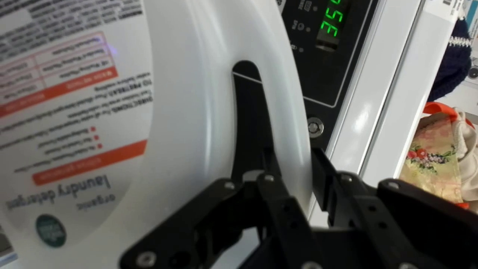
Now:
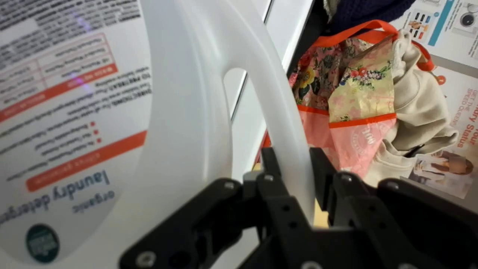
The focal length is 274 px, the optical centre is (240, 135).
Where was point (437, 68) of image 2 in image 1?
hidden
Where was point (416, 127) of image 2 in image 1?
[471, 201]
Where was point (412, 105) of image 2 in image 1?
[467, 182]
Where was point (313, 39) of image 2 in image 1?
hidden
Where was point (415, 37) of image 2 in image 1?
hidden
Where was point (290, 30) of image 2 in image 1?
[399, 151]
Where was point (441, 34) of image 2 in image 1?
hidden
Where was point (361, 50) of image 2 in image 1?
hidden
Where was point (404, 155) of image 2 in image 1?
hidden
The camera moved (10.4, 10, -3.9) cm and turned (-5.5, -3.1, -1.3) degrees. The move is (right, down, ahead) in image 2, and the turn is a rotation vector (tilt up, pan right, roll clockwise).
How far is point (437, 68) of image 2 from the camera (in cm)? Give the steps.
Match in image 1: hidden, so can't triangulate
Estimated depth ≈ 95.2 cm
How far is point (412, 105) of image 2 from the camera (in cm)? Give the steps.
Match in image 1: (467, 182)
Lens distortion: small
Without the rotation = (467, 182) rotated by (5.5, 3.1, 1.3) degrees = (489, 162)
Parallax in x = 489 - 412 = 77 px
Pixels from centre = 489 - 240 = 249 px
Depth = (focal length × move right - pixels from centre × move ahead) / parallax = (274 × 10.4 - 249 × (-3.9)) / 77 = (2849.6 - (-971.1)) / 77 = 3820.7 / 77 = 49.6 cm
